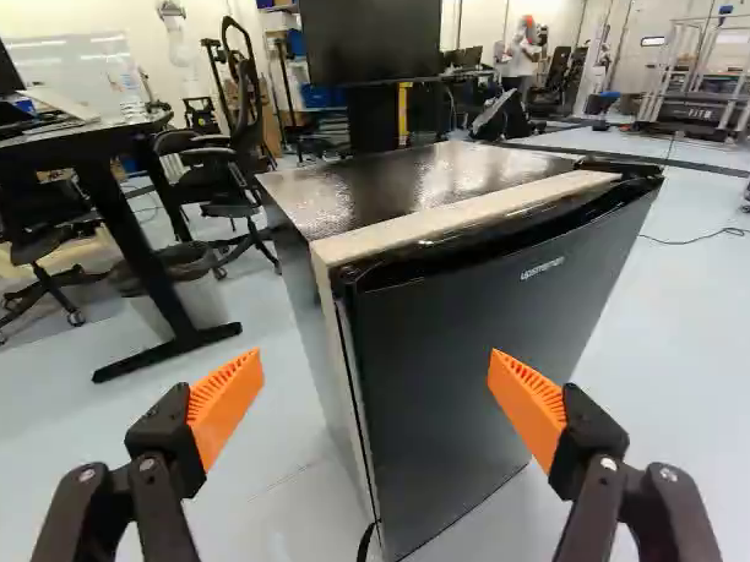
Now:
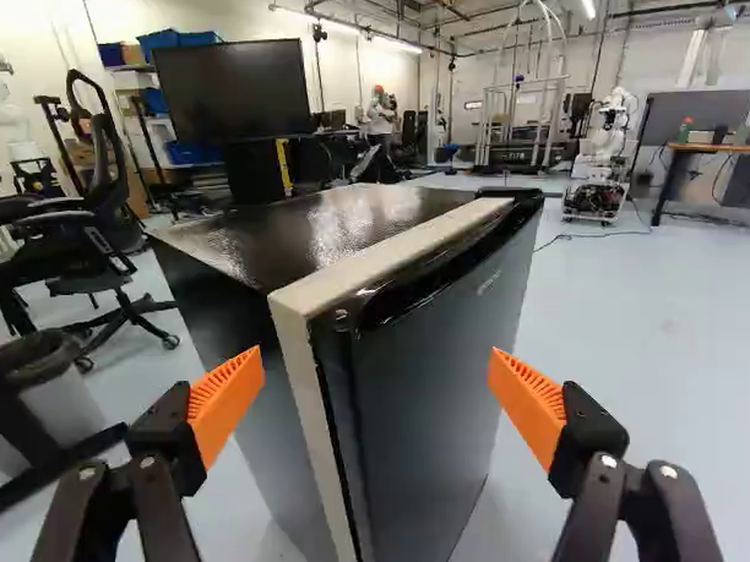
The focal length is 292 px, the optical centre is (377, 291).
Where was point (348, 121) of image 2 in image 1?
[484, 60]
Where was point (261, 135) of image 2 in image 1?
[386, 78]
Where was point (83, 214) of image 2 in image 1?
[227, 151]
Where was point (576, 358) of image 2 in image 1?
[688, 381]
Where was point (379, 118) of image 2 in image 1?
[521, 56]
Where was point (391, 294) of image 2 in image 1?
[404, 262]
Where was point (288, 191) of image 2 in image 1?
[402, 140]
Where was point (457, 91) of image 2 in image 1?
[635, 22]
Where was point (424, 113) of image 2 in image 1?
[583, 50]
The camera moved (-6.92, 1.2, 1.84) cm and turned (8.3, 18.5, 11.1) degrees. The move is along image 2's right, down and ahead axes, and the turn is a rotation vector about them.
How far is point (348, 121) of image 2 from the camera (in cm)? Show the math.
Match in image 1: (484, 60)
Lens distortion: small
Without the rotation = (484, 60) rotated by (-8.3, -18.5, -11.1) degrees = (345, 124)
Shift in x = 345 - 348 = -3 px, too small to triangulate
Depth ≈ 651.6 cm
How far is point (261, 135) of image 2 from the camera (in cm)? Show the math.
Match in image 1: (386, 78)
Lens distortion: small
Without the rotation = (386, 78) rotated by (-8.3, -18.5, -11.1) degrees = (256, 137)
Shift in x = 256 - 261 = -5 px, too small to triangulate
Depth ≈ 355.8 cm
